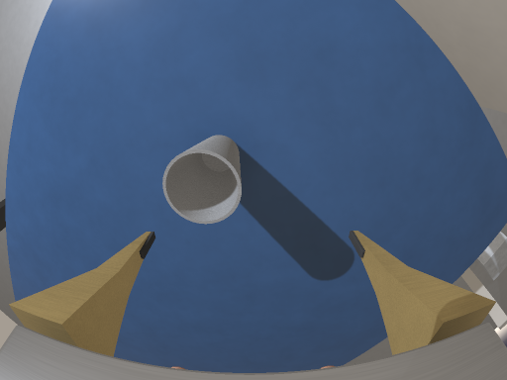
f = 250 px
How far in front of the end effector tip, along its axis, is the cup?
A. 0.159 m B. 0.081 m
A. 0.159 m

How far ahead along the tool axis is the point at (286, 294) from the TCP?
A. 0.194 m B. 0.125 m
A. 0.194 m

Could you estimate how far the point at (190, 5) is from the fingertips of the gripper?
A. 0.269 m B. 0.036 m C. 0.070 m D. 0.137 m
A. 0.269 m

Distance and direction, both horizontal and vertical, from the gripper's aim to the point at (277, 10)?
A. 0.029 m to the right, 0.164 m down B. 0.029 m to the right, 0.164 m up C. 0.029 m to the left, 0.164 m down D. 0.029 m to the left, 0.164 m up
B. 0.029 m to the right, 0.164 m up

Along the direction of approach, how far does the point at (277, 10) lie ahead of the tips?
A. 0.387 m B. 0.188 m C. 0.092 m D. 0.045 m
B. 0.188 m

